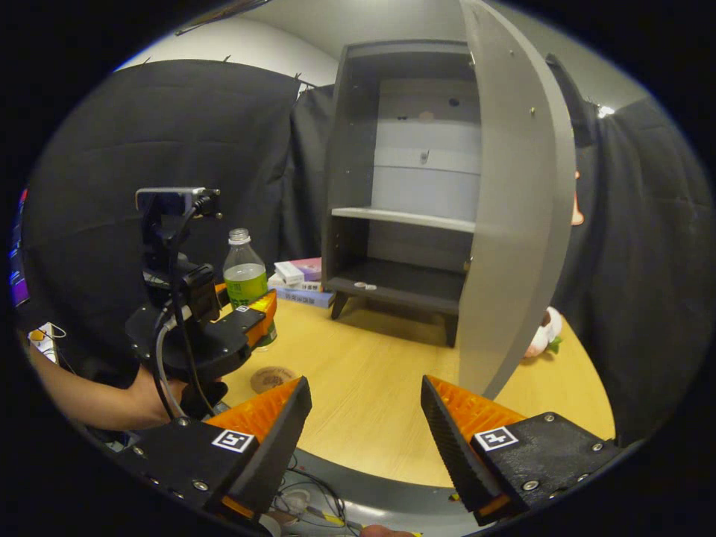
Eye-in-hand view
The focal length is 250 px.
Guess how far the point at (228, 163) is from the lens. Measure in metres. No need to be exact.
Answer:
0.93 m
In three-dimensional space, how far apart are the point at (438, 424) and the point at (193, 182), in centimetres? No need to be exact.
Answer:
128 cm
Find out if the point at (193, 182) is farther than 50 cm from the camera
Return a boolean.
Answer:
true
